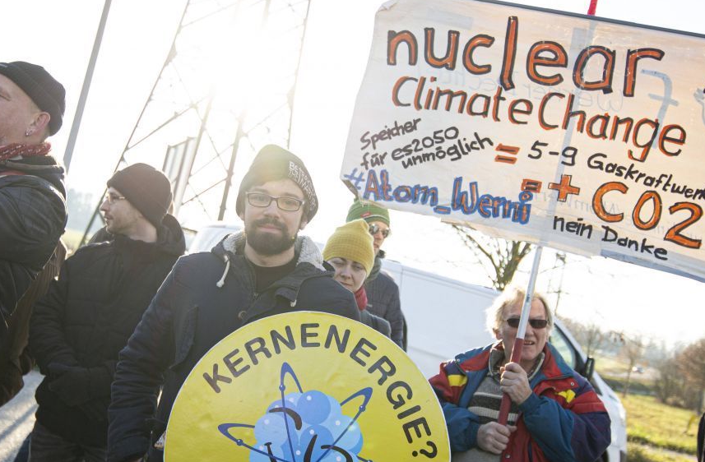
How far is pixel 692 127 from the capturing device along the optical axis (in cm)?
293

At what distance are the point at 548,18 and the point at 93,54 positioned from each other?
11425 millimetres

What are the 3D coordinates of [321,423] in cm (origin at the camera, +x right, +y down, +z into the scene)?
(-9, 53, 204)

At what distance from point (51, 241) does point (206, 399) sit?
32.4 inches

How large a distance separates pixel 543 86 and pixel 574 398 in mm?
1223

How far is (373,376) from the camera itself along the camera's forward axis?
2.11 m

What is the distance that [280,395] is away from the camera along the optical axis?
207 centimetres

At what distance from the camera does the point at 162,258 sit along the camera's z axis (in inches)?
136

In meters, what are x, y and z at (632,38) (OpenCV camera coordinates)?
(1.09, -0.75, 2.98)

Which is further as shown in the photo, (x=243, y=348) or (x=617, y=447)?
(x=617, y=447)

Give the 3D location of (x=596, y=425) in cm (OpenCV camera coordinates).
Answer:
(93, 74, 284)

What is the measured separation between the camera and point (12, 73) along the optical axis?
2.63 meters

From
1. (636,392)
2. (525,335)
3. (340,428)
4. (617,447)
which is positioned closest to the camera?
(340,428)

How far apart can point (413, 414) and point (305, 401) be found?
1.01 feet

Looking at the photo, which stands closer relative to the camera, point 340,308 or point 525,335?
point 340,308

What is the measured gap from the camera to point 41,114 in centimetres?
269

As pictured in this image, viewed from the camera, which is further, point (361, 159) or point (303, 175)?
point (361, 159)

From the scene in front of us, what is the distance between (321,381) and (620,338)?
84.6ft

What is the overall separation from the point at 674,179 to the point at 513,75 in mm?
738

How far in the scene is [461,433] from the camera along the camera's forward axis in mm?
2805

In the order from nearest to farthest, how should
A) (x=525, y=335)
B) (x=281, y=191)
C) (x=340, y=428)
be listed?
(x=340, y=428), (x=281, y=191), (x=525, y=335)

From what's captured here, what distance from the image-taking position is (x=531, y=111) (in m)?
2.99

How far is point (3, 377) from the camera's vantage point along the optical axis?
3.28m
